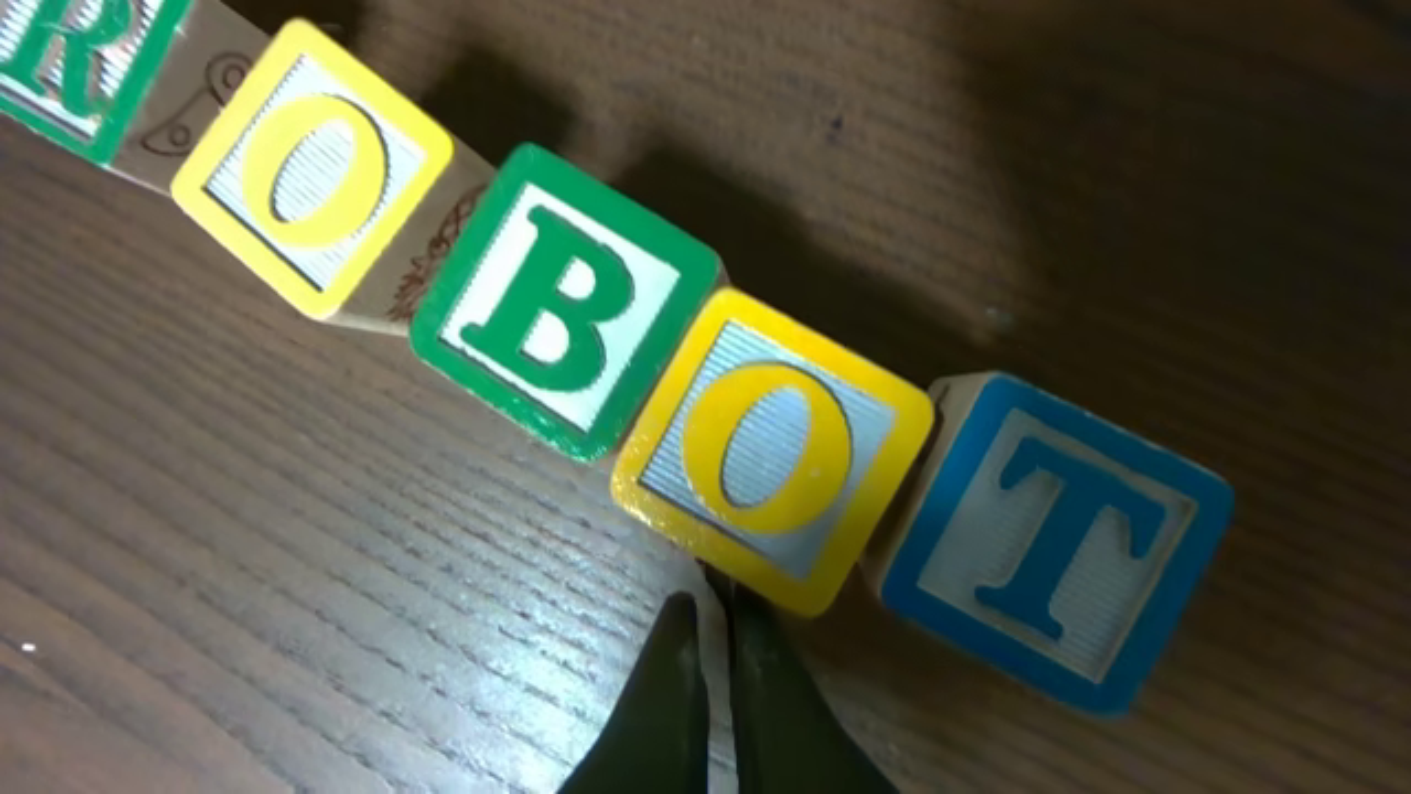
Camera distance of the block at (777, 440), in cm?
The depth of the block at (777, 440) is 8.4 centimetres.
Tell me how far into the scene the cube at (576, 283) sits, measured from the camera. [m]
The depth of the cube at (576, 283) is 0.087 metres.
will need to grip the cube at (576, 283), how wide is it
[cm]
The real width of the cube at (576, 283) is roughly 3.0 centimetres.
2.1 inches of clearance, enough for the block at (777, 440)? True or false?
true
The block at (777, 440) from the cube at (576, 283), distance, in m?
distance from the block at (777, 440) to the cube at (576, 283) is roughly 0.031 metres
